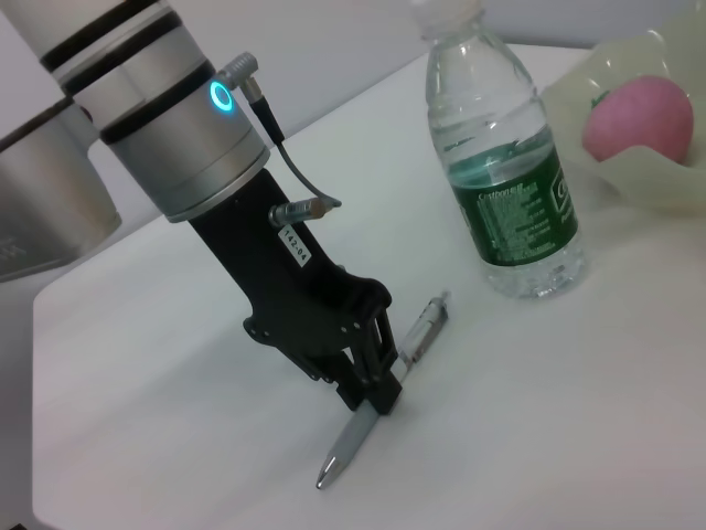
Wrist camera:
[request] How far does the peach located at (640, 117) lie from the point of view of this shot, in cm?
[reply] roughly 40.4 centimetres
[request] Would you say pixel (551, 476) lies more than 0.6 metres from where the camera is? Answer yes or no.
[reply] no
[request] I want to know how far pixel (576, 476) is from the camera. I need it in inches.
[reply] roughly 11.3 inches
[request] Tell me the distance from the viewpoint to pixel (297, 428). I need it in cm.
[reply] roughly 38.6 centimetres
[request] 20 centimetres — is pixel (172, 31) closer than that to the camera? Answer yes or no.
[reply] no
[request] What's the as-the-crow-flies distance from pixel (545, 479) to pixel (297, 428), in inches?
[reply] roughly 5.9 inches
